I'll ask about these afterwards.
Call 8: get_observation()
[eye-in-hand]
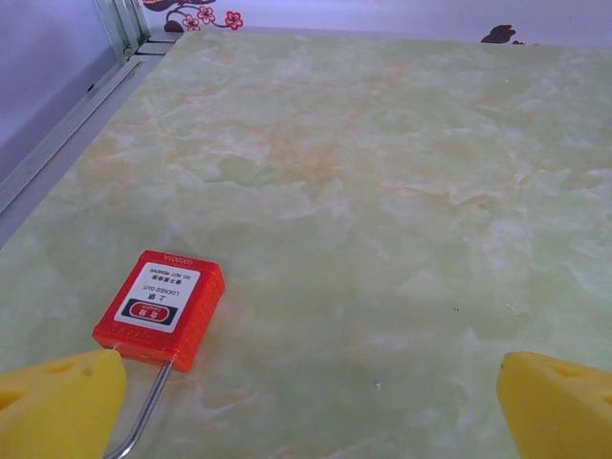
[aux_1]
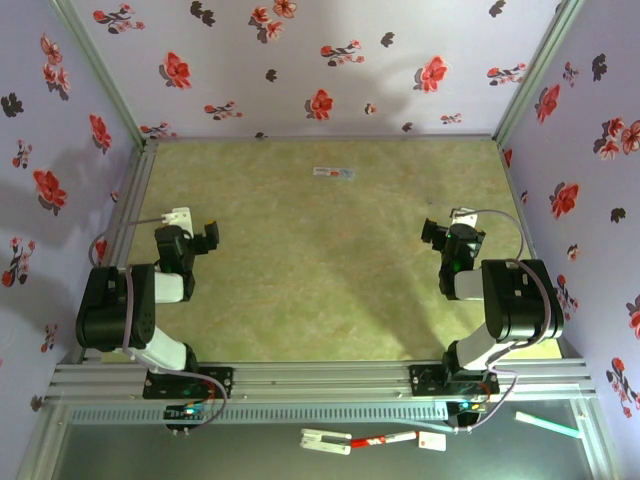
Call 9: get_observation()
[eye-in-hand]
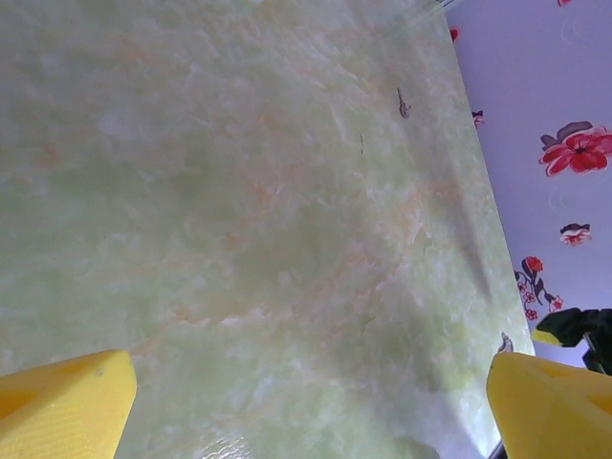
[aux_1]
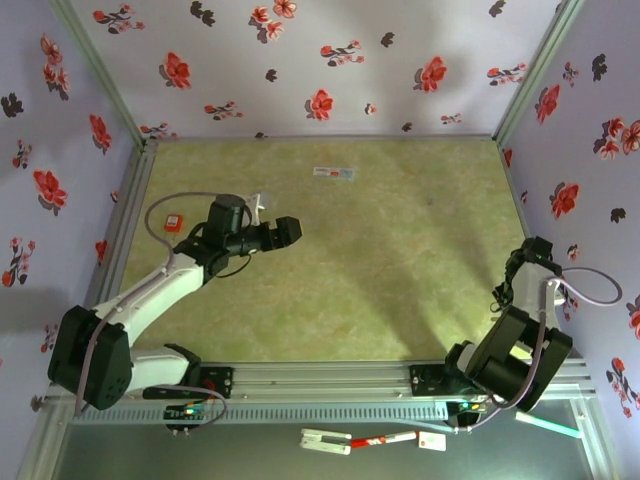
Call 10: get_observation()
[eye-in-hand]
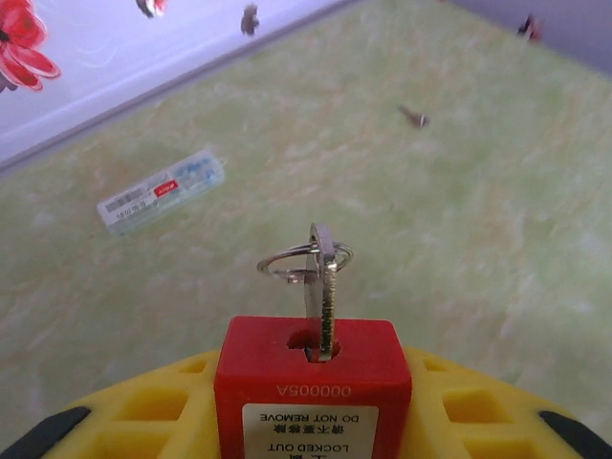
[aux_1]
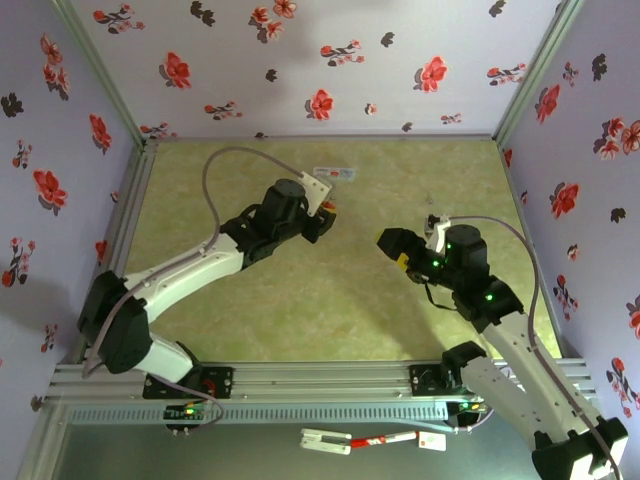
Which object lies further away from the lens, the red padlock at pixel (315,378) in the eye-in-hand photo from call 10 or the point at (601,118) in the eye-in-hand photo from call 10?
point at (601,118) in the eye-in-hand photo from call 10

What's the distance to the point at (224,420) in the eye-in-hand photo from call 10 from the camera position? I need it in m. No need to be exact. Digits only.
0.07

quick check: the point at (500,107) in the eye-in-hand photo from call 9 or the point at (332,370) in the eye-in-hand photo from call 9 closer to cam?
point at (332,370) in the eye-in-hand photo from call 9

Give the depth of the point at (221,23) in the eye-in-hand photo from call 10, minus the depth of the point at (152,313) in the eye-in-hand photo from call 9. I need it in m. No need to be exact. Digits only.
0.28

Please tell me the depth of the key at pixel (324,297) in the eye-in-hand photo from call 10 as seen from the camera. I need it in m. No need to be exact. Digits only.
0.07

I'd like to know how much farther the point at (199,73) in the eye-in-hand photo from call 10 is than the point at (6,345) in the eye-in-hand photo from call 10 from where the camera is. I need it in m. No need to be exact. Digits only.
0.20

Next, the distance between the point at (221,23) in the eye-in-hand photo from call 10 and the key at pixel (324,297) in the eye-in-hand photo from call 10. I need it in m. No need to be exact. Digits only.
0.54

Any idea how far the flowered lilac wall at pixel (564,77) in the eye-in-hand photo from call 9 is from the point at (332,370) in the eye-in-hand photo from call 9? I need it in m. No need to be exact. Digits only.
0.63

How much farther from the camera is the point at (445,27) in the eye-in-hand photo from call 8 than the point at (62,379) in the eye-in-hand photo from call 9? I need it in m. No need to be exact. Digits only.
0.32

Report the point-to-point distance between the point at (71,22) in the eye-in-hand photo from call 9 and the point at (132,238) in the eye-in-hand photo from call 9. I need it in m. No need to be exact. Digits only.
0.14

